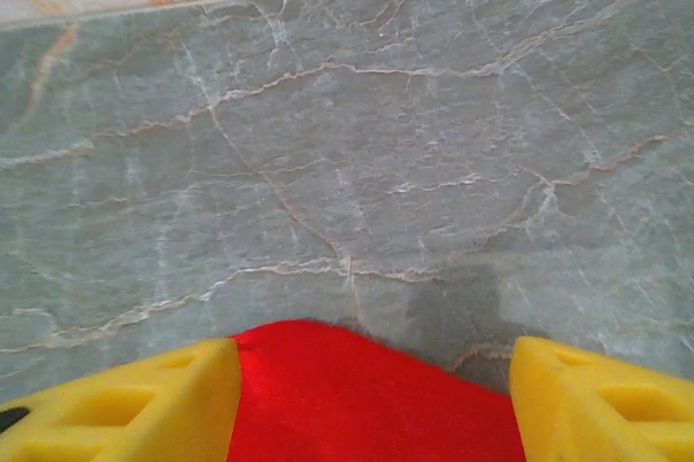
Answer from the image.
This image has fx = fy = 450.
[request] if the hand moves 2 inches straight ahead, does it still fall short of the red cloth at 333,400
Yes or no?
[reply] no
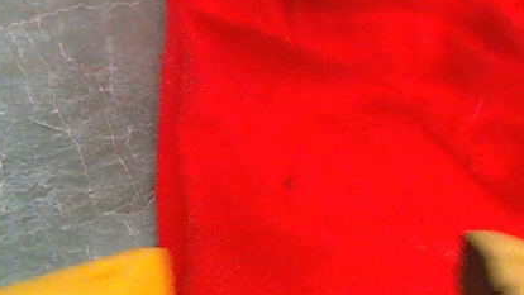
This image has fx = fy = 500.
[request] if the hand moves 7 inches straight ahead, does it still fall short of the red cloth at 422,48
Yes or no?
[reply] no
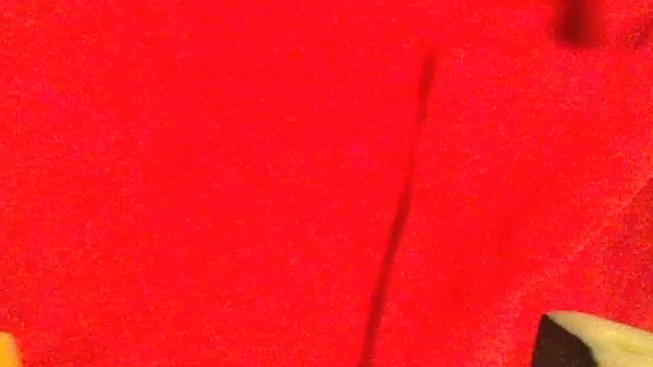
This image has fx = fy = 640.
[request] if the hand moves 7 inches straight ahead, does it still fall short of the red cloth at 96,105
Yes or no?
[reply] no
